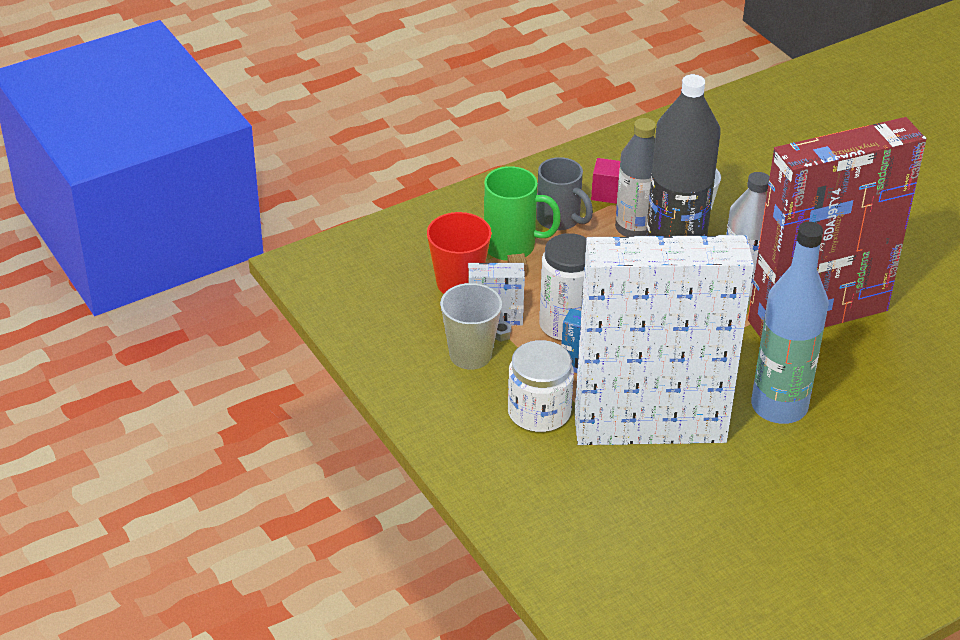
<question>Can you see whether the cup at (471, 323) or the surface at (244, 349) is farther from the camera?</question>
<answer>the surface at (244, 349)</answer>
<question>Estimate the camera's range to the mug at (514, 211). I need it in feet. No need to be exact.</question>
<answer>~8 feet</answer>
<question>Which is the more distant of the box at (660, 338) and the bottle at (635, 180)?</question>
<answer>the bottle</answer>
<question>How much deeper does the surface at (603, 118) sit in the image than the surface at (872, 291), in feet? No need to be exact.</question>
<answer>~5 feet</answer>
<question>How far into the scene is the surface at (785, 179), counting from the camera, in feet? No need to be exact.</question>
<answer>~8 feet</answer>
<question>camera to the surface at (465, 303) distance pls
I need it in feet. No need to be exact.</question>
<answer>~8 feet</answer>
